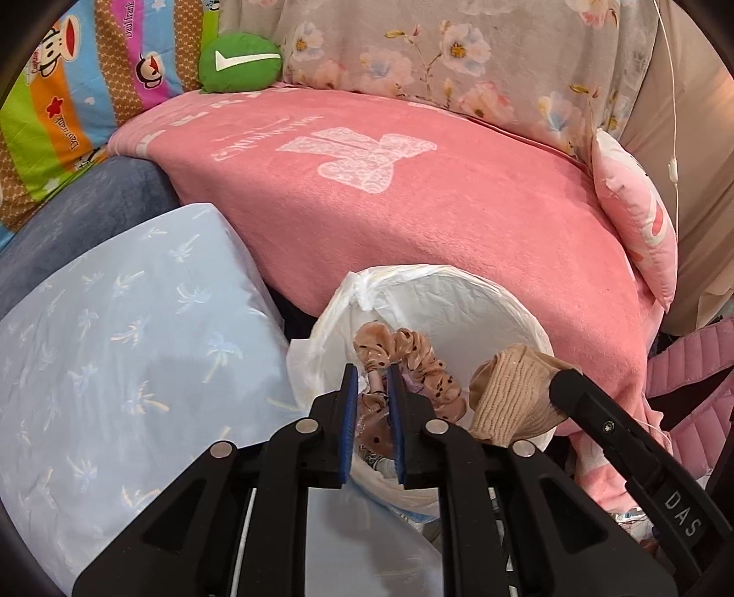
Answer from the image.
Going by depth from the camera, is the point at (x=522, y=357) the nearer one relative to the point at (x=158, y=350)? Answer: yes
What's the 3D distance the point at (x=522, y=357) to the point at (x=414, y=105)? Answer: Somewhere around 87.3 cm.
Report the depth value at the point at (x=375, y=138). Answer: It's about 48.5 cm away.
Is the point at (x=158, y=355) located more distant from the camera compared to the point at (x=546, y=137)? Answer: no
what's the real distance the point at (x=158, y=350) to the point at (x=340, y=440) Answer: Just about 24.8 cm.
